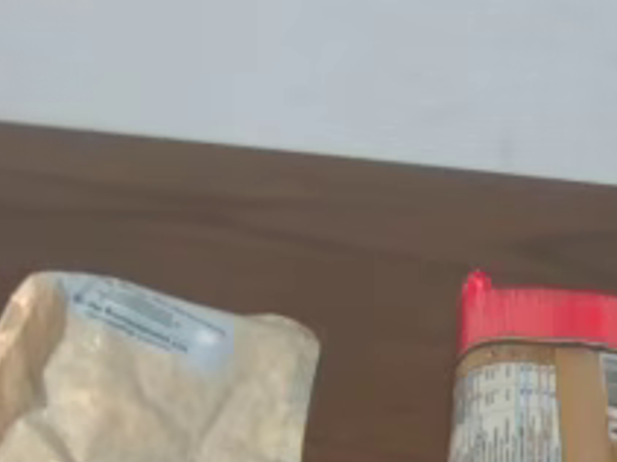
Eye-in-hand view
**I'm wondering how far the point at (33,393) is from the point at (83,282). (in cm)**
6.1

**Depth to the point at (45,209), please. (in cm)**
58.6

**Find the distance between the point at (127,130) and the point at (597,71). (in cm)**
32.2

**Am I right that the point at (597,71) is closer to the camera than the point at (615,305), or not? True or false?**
False.

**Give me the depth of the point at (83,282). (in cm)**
38.9

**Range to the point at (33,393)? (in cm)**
34.0

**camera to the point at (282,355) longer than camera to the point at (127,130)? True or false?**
False.

